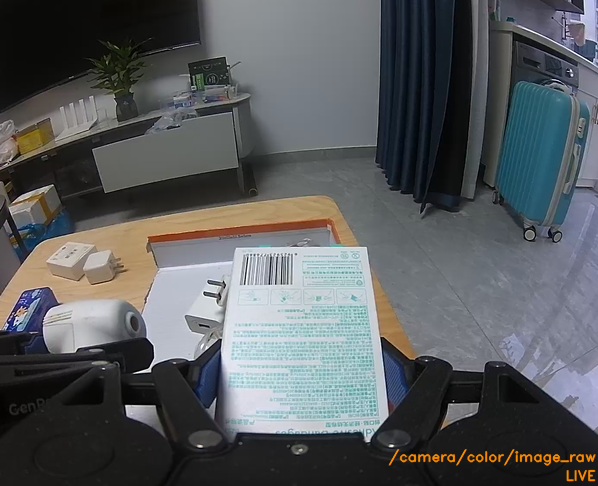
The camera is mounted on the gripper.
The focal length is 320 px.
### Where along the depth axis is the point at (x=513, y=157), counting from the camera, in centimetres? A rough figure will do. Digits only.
111

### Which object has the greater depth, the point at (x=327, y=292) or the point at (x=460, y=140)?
point at (x=460, y=140)

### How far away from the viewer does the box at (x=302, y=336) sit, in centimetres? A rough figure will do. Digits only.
12

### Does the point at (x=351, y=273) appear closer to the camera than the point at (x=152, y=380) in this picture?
No

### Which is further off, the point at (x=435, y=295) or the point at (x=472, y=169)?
point at (x=472, y=169)

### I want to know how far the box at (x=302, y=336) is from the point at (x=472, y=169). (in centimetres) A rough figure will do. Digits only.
137

